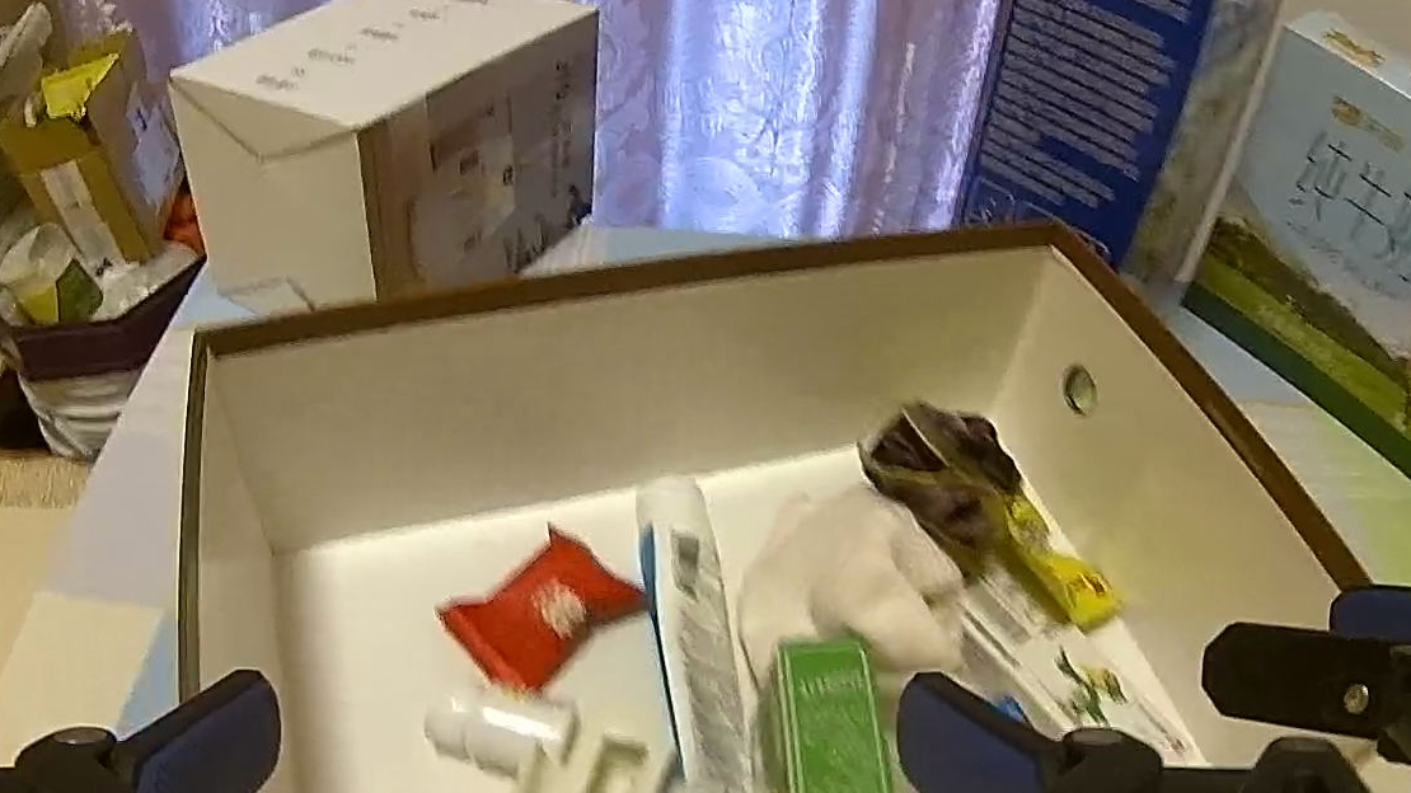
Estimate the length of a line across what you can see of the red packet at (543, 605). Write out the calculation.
Physical size ≈ 5.7 cm
Edges: (474, 660), (599, 563)
Apparent size = √((599 − 474)² + (660 − 563)²) = 158 px
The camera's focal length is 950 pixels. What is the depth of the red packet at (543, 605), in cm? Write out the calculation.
Depth = focal length × physical size ÷ apparent size = 950 × 5.7 ÷ 158 = 34.3 cm
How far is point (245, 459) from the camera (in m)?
0.326
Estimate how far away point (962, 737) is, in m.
0.111
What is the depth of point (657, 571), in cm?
33.3
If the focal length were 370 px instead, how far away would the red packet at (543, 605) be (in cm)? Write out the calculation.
Depth = focal length × physical size ÷ apparent size = 370 × 5.7 ÷ 158 = 13.3 cm
